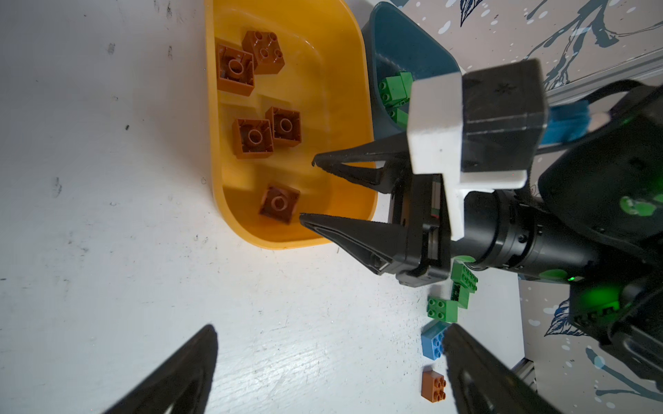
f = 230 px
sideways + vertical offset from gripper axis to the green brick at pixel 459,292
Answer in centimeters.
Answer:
Shift 25.0 centimeters to the right and 25.5 centimeters down.
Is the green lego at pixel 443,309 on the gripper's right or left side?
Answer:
From what I can see, right.
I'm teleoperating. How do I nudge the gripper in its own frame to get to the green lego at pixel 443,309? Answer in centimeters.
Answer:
In the end effector's own frame, reaching the green lego at pixel 443,309 takes a move of 18.7 centimeters to the right, 22.9 centimeters down and 20.2 centimeters forward.
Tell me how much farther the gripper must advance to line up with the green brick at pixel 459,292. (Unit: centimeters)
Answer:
Approx. 26.0 centimeters.
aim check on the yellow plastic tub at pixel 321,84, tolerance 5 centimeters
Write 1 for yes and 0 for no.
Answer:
0
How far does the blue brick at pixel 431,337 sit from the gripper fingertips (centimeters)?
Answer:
It's 35.5 centimeters.
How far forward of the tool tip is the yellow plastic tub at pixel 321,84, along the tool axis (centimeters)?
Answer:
Around 27.1 centimeters to go.
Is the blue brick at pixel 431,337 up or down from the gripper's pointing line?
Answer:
For pointing at the blue brick at pixel 431,337, the required vertical shift in the tool frame is down.
